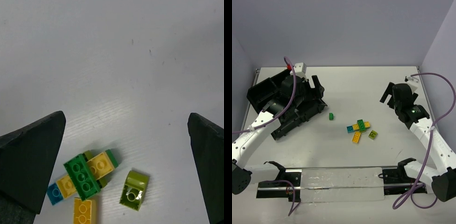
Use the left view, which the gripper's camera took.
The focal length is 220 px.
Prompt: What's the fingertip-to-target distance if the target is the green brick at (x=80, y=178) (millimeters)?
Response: 230

